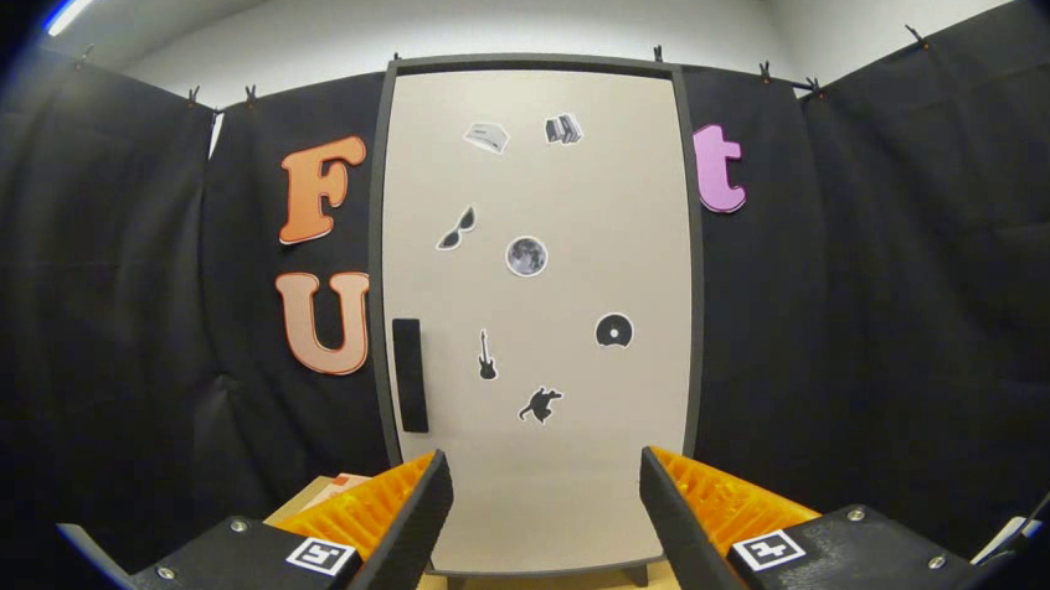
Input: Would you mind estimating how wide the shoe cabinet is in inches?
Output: ~13.5 inches
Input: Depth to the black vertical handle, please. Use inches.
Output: ~15.5 inches
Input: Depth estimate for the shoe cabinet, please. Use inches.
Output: ~16.4 inches
